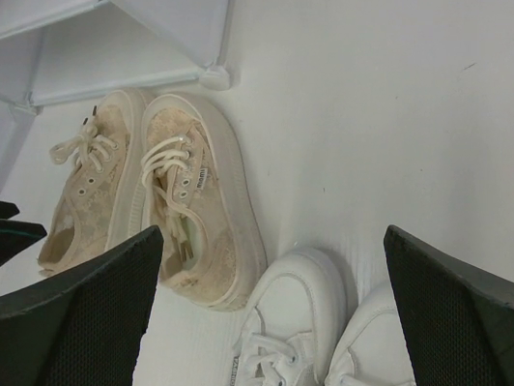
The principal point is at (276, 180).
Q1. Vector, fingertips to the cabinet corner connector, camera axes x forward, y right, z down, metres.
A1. [0.275, -0.066, -0.137]

